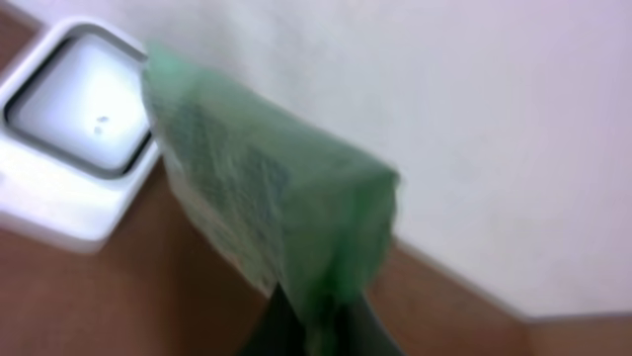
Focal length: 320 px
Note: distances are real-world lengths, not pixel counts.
1. How far does the point at (60,312) sit from the point at (21,205)? Reply in plain English.
Going straight from the point at (21,205) to the point at (60,312) covers 8.2 cm.
2. Which of the two, the point at (472,221) or the point at (143,196), is further from the camera? Reply in plain English.
Between the point at (472,221) and the point at (143,196), the greater distance from the camera belongs to the point at (472,221).
3. Please report the distance between the lens and the point at (317,55). Reply in plain English.
The point at (317,55) sits 22.1 cm from the camera.
